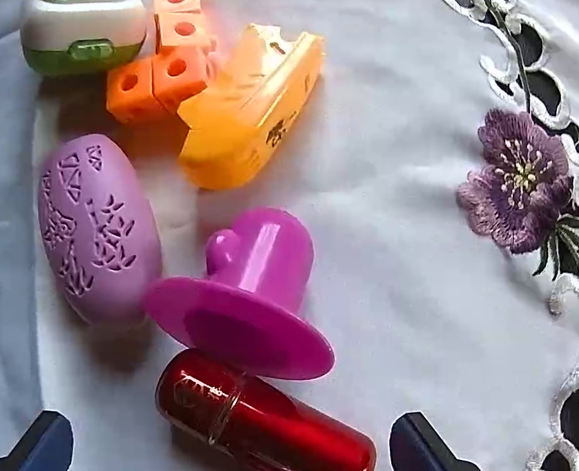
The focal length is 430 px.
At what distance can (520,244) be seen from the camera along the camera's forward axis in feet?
0.47

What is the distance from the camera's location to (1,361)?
14.1 cm

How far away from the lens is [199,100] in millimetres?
137

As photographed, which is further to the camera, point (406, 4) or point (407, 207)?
point (406, 4)

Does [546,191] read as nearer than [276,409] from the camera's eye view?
No

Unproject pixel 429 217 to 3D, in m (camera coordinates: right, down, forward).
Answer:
(0.051, -0.007, 0.148)

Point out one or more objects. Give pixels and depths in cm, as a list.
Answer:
- table (371, 241): 14.8 cm

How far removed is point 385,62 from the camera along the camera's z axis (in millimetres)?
164

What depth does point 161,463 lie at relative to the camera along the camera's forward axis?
5.20 inches

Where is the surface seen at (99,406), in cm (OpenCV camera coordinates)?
(-7.0, 6.3, 13.7)

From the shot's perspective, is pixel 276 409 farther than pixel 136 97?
No

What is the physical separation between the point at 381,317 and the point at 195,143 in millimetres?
84

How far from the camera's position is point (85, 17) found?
12.7 centimetres

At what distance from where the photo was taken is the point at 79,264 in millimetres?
124

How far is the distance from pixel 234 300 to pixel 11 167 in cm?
13.7

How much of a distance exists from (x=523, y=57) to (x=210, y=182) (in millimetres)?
152

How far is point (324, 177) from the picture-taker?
0.15 metres

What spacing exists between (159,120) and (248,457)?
129 mm
